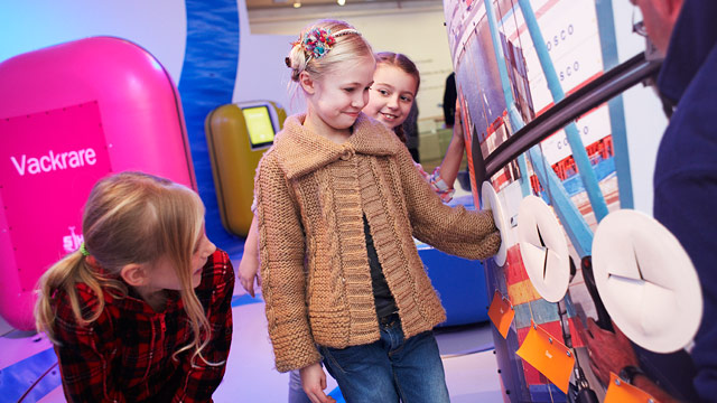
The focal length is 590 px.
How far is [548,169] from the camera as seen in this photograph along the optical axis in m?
0.90

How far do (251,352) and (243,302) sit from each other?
85 centimetres

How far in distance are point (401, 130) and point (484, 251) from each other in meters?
0.62

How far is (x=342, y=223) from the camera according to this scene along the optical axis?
4.04 ft

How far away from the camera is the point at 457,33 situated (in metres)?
1.24

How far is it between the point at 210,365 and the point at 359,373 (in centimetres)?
36

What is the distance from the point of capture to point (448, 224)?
4.28ft

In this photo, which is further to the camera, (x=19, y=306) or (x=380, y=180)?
(x=19, y=306)

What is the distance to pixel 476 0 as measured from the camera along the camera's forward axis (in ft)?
3.52

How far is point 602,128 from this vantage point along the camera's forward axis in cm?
74

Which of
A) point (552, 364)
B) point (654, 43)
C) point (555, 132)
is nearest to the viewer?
point (654, 43)

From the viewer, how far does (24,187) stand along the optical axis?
9.61 ft

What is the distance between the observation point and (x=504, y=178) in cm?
112

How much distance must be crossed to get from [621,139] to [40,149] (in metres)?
2.93

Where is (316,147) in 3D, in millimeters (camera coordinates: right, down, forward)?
(-89, -115, 1235)

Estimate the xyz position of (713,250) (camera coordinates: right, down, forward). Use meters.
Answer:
(0.36, 0.05, 0.59)

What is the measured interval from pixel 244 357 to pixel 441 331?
3.13 ft

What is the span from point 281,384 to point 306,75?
1.63 metres

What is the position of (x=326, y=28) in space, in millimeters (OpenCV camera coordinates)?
(-66, -360, 1219)

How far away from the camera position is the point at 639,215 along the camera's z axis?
695 millimetres

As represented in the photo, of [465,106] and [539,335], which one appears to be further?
[465,106]

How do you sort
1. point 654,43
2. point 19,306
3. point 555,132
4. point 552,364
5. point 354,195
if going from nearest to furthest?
point 654,43, point 555,132, point 552,364, point 354,195, point 19,306

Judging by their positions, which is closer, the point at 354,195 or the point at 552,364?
the point at 552,364
